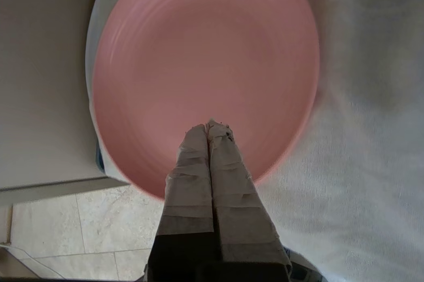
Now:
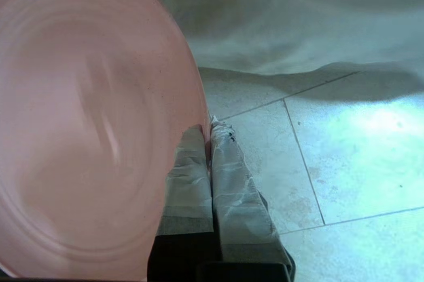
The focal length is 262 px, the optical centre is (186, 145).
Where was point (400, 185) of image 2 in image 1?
out of view
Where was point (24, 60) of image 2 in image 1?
out of view
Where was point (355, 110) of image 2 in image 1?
out of view
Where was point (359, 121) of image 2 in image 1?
out of view
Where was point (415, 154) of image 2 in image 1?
out of view
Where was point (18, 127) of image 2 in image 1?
out of view
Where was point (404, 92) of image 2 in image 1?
out of view
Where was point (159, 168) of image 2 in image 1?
out of view
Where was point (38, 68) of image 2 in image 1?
out of view
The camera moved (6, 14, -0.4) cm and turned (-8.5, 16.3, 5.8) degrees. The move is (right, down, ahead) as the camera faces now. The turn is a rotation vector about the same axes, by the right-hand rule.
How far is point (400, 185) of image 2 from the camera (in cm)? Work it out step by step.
In image 1: out of view, so can't triangulate
Estimated depth ≈ 57.2 cm
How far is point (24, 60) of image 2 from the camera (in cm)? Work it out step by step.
In image 1: out of view, so can't triangulate
Estimated depth ≈ 17.6 cm
